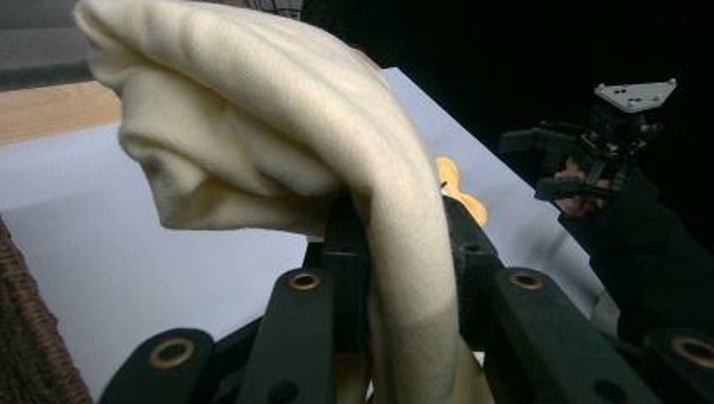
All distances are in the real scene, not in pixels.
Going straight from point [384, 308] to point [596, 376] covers 3.7 cm.
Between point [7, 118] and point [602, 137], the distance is 59.5 cm.
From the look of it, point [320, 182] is 8.2 cm from the camera.
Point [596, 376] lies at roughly 4.8 cm from the camera.
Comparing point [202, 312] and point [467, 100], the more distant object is point [467, 100].
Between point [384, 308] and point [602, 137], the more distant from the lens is point [602, 137].
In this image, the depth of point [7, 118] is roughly 34.9 cm.
